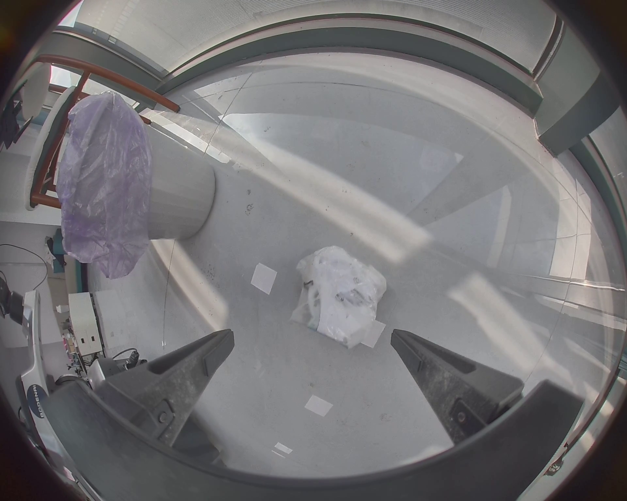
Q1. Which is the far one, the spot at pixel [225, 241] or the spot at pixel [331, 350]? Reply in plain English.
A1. Comparing the spot at pixel [331, 350] and the spot at pixel [225, 241], the more distant object is the spot at pixel [225, 241].

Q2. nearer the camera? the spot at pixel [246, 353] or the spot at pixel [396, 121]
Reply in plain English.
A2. The spot at pixel [246, 353] and the spot at pixel [396, 121] differ in depth, and the closer of them is the spot at pixel [396, 121].

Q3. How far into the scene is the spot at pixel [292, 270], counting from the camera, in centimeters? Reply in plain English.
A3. The depth of the spot at pixel [292, 270] is 25.1 centimetres.

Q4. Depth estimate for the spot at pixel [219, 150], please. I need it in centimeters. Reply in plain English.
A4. The distance from the camera to the spot at pixel [219, 150] is 30.7 centimetres.

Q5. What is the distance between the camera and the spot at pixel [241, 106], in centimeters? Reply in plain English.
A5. From the look of it, the spot at pixel [241, 106] is 29.5 centimetres from the camera.

